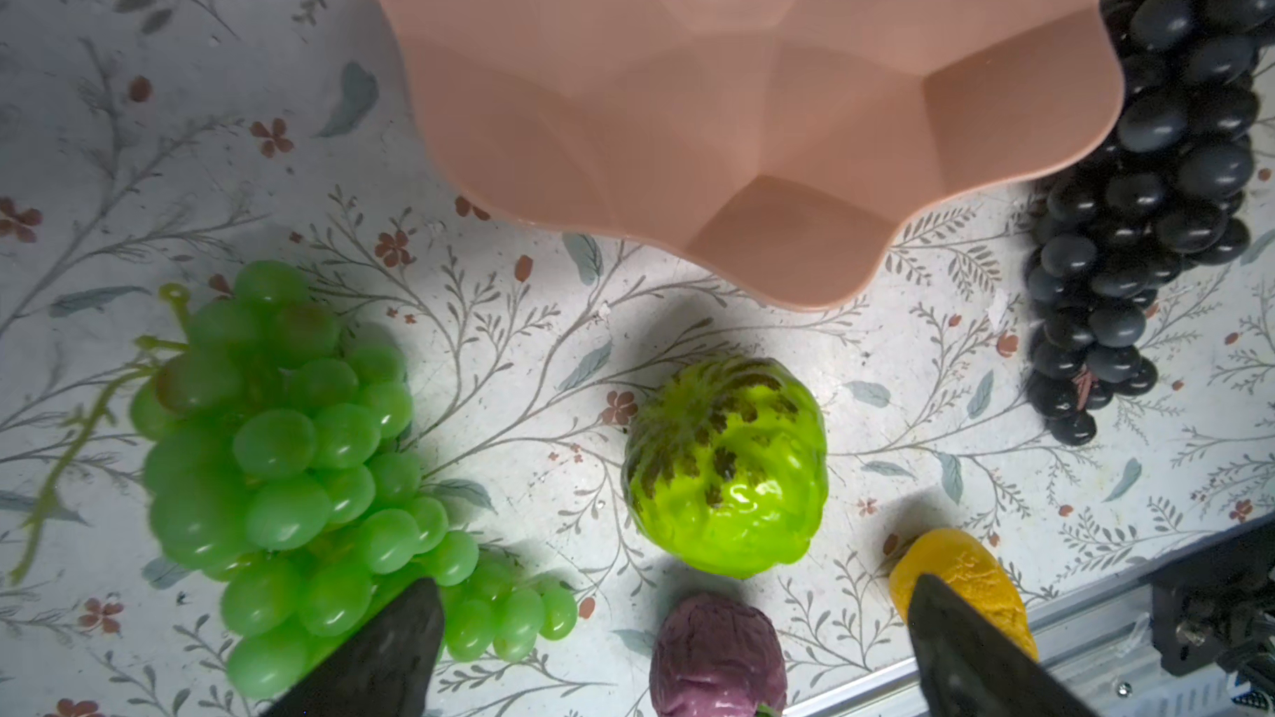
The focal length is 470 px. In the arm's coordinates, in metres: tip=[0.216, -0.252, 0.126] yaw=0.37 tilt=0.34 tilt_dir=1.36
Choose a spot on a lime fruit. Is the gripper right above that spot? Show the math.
Lime fruit: at (727, 467)
Spot straight below the gripper: (635, 459)
Error right in the picture ≈ 0.025 m
Error up in the picture ≈ 0.004 m
Picture right, in the arm's axes = (cos(yaw), sin(yaw)) = (cos(0.37), sin(0.37)) = (0.932, 0.362)
Picture up, in the arm's axes = (-sin(yaw), cos(yaw)) = (-0.362, 0.932)
Move = error right * picture right + error up * picture up = 0.025 * (0.932, 0.362) + 0.004 * (-0.362, 0.932) = (0.022, 0.013) m
Goal = tip + move = (0.216, -0.252) + (0.022, 0.013) = (0.238, -0.239) m
Length of the move = sqrt(0.022^2 + 0.013^2) = 0.026 m
Lined up (within 0.02 m)? 0.026 >= 0.02, so no
